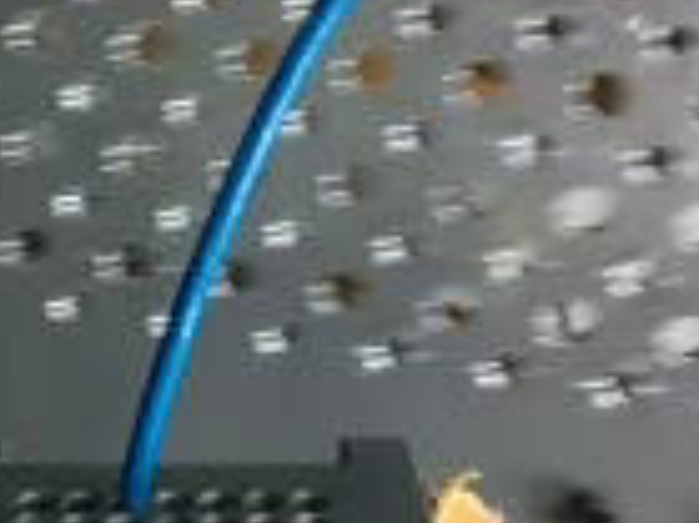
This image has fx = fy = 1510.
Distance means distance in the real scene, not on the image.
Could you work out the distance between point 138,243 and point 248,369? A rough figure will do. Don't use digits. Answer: thirty-one millimetres
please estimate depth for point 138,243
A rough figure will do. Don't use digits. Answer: two hundred seventy-eight millimetres
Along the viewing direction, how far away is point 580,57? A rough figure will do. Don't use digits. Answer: two hundred sixty-six millimetres
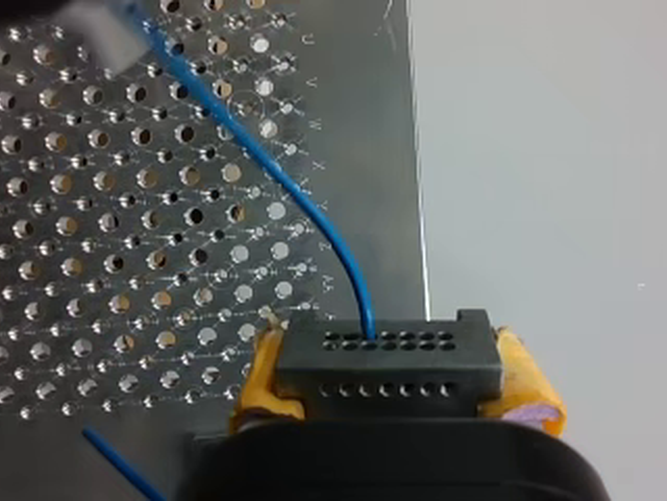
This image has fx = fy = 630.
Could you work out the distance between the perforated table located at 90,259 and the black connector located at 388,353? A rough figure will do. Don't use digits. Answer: two hundred thirty-nine millimetres
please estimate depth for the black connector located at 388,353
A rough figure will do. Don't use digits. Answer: one hundred fourteen millimetres
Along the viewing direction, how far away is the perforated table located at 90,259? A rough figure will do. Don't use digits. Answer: three hundred sixteen millimetres
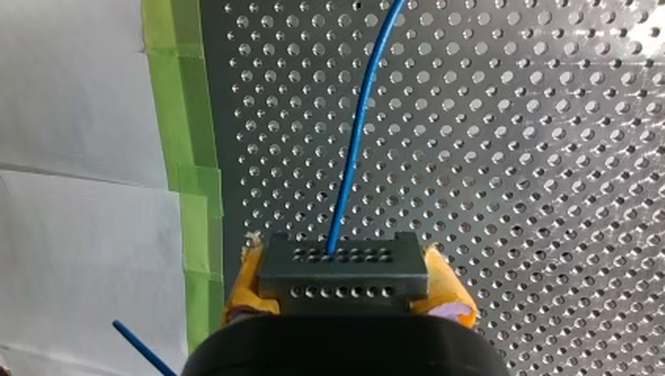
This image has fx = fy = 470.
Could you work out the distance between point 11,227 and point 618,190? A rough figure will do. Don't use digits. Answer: five hundred seventy-three millimetres
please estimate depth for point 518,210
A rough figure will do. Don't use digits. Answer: three hundred eighty millimetres
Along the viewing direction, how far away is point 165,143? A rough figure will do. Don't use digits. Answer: four hundred eighteen millimetres
